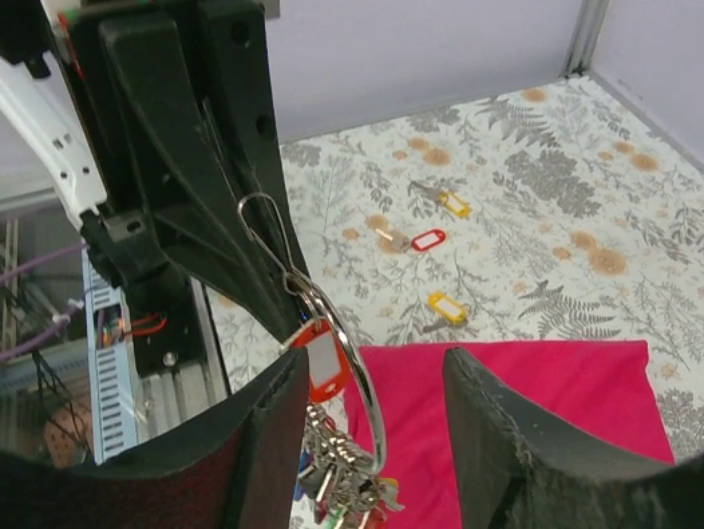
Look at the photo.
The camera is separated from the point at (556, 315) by 58 cm.
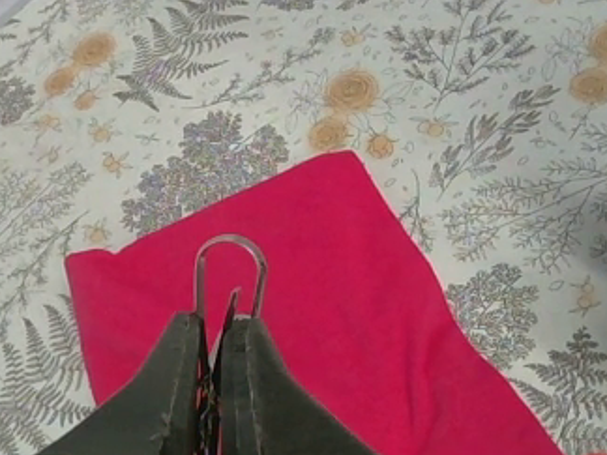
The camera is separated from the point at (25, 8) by 67 cm.
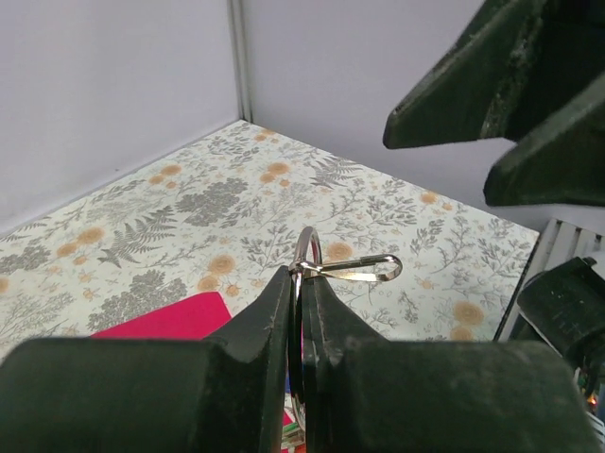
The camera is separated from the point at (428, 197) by 69 cm.
